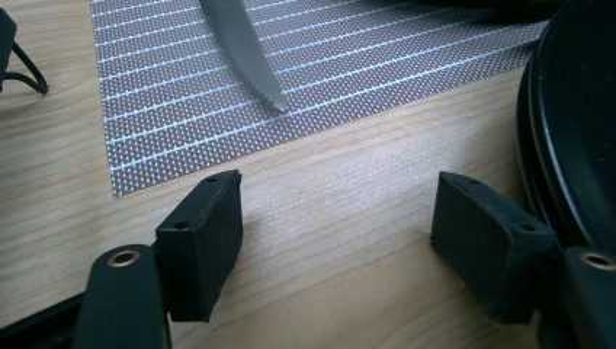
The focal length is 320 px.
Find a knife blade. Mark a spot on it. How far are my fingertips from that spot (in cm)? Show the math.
Where the fingertips would meet: pixel (338, 193), depth: about 11.2 cm
Knife blade: pixel (227, 18), depth: about 15.3 cm
Forward = object depth - fingertip depth = 15.3 - 11.2 = 4.1 cm
Right of the fingertips: about -5.0 cm
Down from the fingertips: about -8.3 cm
Straight-line distance = sqrt(forward^2 + right^2 + down^2) = sqrt(4.1^2 + (-5.0)^2 + (-8.3)^2) = 10.5 cm
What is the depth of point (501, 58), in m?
0.151
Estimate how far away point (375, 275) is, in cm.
9.8
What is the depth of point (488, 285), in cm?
6.9
